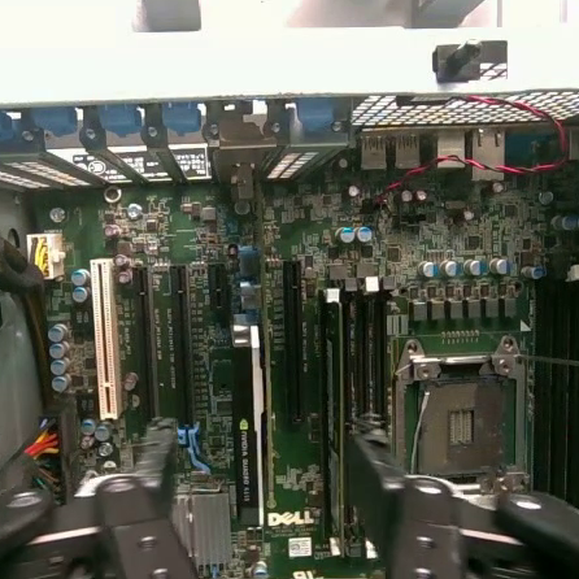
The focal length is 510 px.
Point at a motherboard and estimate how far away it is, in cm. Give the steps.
Position in the image: (305, 308)
Edge pixels: (58, 400), (536, 331)
Apparent size = sqrt((536 - 58)**2 + (400 - 331)**2) = 483 px
Real size ~ 27.2 cm
Distance from the camera = focal length * real size / apparent size = 510 * 27.2 / 483 = 28.7 cm
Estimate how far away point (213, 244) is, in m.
0.280
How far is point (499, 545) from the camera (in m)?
0.090
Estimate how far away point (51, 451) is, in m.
0.256
